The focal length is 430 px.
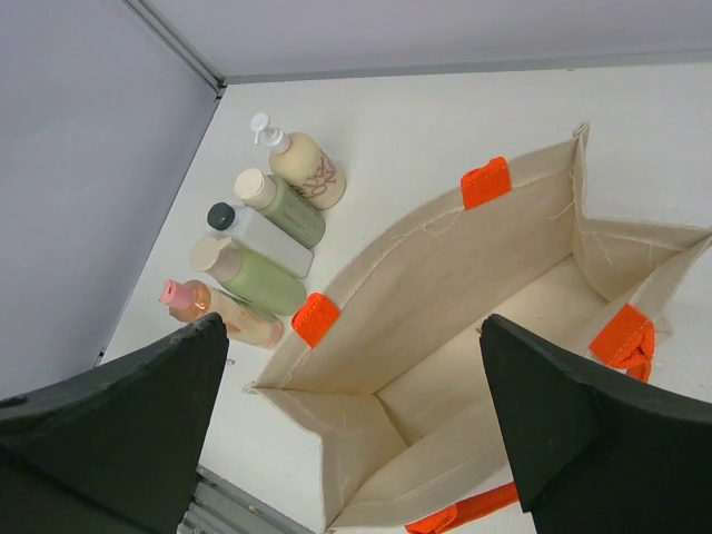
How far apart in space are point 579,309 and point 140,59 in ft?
2.969

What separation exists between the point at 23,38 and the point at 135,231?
37.1 centimetres

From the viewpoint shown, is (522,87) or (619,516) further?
(522,87)

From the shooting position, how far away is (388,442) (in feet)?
1.405

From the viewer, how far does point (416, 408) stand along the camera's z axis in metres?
0.534

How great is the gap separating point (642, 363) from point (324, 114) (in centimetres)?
67.4

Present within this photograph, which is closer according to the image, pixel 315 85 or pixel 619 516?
pixel 619 516

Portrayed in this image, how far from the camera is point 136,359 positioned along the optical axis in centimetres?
10.0

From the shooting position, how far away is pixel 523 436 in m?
0.112

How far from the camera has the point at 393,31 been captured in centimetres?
68.9

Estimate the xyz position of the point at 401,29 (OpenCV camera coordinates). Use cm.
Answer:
(6.8, -38.0, 67.9)

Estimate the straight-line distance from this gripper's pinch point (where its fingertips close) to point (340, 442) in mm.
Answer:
222

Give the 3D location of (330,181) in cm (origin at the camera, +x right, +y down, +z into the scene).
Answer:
(-4.1, -13.6, 66.8)

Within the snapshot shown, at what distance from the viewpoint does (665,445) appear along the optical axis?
0.200 feet

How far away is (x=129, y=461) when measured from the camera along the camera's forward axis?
0.086m

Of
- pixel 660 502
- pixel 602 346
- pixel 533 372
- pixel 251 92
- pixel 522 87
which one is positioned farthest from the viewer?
pixel 251 92

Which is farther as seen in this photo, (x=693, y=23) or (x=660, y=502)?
(x=693, y=23)

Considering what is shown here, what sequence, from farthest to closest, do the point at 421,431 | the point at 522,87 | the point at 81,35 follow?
the point at 81,35
the point at 522,87
the point at 421,431

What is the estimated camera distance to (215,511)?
1.984ft

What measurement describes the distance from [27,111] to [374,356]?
0.713 metres

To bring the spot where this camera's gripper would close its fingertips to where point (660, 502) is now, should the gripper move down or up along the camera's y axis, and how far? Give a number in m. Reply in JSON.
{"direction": "down", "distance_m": 0.017}

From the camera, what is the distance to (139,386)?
89mm

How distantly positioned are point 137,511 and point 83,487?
22 mm

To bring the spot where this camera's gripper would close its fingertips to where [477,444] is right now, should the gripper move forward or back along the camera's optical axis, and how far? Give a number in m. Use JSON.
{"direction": "forward", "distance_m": 0.168}

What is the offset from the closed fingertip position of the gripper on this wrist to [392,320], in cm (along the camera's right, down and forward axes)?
(3.6, 3.4, 29.4)

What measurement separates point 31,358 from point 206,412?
0.868 m

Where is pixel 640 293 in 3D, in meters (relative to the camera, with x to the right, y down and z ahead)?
(0.183, 0.015, 0.278)
